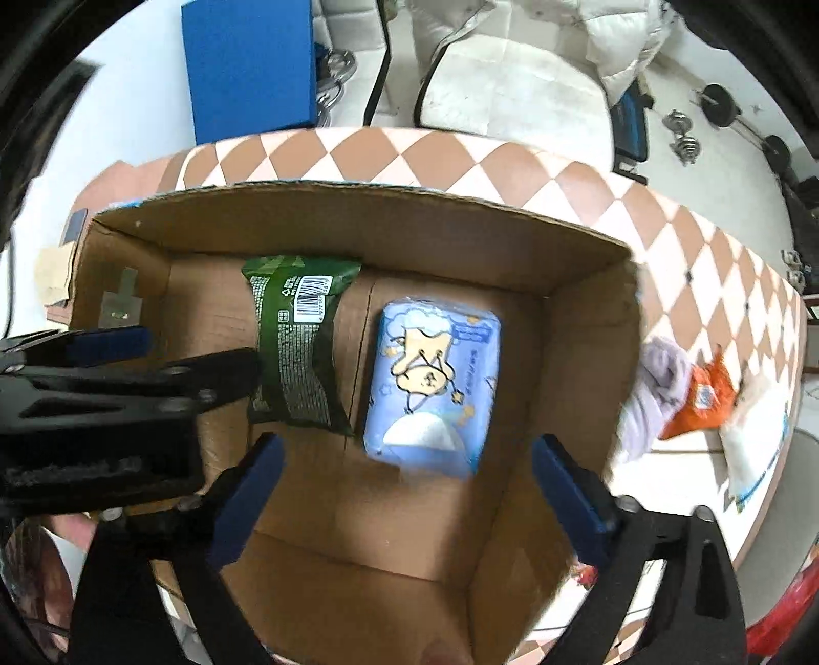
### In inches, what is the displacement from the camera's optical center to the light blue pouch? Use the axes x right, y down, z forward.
(0.6, 0.1, 6.8)

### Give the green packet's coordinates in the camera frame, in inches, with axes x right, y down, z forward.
(-2.4, -1.2, 6.4)

